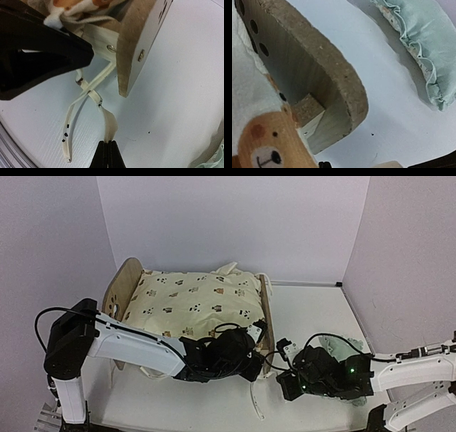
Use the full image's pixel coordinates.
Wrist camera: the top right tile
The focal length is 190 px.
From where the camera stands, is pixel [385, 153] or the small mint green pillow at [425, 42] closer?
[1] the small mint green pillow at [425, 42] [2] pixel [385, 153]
2
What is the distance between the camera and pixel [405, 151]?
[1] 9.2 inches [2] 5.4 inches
1
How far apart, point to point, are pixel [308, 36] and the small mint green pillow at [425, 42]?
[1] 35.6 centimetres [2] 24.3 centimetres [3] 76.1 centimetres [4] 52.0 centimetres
2
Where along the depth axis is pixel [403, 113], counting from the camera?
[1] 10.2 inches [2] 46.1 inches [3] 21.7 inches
1
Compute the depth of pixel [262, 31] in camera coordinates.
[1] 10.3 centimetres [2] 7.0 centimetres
1
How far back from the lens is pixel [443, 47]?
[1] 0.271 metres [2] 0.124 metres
1
